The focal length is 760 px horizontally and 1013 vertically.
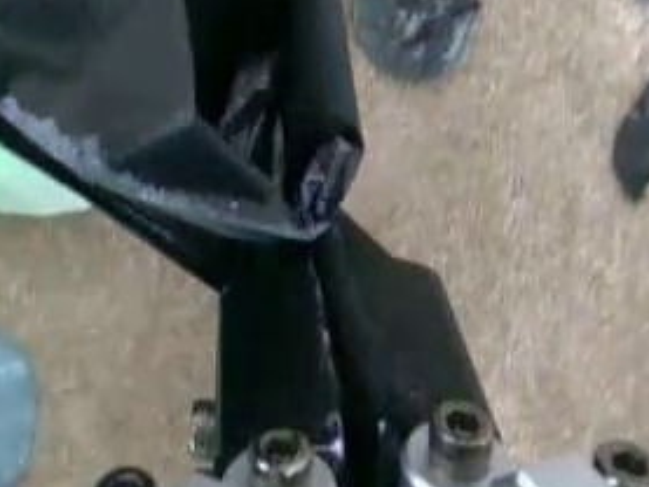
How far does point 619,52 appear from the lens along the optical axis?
41.7cm

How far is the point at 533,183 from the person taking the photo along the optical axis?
39.4 centimetres

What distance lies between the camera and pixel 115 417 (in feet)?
1.09

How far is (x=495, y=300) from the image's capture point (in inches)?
14.89

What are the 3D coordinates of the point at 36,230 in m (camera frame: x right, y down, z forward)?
(-0.136, -0.005, 0.344)

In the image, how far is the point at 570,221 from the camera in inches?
15.50

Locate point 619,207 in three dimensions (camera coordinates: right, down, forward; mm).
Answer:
(146, -14, 400)

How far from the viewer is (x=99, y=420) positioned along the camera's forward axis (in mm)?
332

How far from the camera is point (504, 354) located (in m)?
0.37

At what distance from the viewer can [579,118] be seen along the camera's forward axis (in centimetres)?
40.5

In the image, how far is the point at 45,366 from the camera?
332 millimetres

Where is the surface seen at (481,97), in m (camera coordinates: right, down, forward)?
(0.078, -0.056, 0.397)
